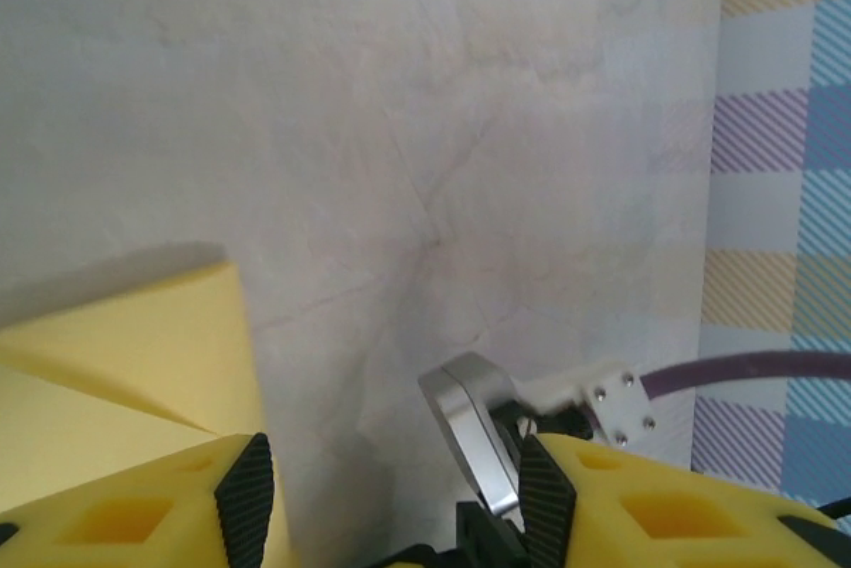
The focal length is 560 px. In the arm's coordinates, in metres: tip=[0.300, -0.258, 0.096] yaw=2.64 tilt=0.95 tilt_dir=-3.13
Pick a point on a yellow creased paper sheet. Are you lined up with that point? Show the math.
Yellow creased paper sheet: pixel (63, 400)
Going straight down, the gripper lands at: (158, 382)
Gap right in the picture: about -0.023 m
Gap up in the picture: about 0.001 m
Picture right, in the arm's axes = (cos(yaw), sin(yaw)) = (cos(2.64), sin(2.64)) = (-0.877, 0.481)
Picture up, in the arm's axes = (-sin(yaw), cos(yaw)) = (-0.481, -0.877)
Move = gap right * picture right + gap up * picture up = -0.023 * (-0.877, 0.481) + 0.001 * (-0.481, -0.877) = (0.020, -0.012) m
Target = tip + move = (0.300, -0.258) + (0.020, -0.012) = (0.320, -0.270) m
Distance to move = sqrt(0.020^2 + (-0.012)^2) = 0.023 m
Lined up (within 0.02 m)? 0.023 >= 0.02, so no
